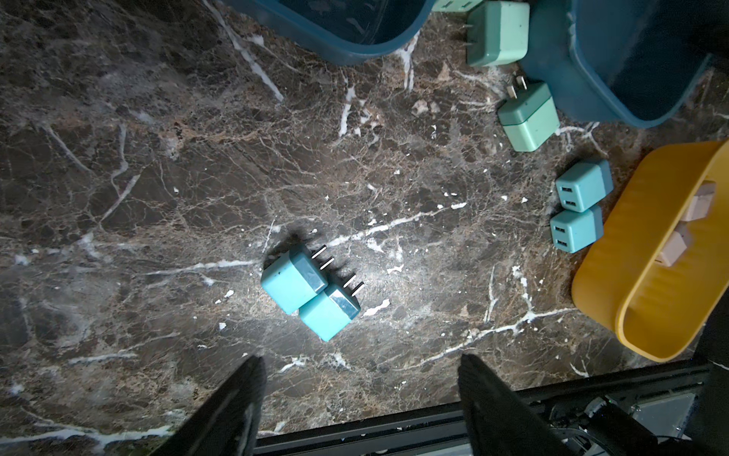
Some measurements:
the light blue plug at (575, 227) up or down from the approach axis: down
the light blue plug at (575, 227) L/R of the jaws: right
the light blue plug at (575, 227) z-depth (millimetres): 287
